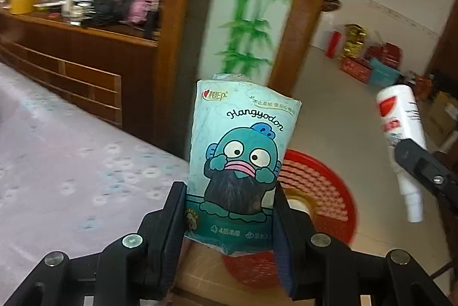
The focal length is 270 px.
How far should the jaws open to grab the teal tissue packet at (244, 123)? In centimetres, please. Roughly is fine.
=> 4
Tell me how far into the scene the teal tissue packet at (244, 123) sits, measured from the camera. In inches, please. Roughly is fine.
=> 4
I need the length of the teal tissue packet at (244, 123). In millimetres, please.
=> 70
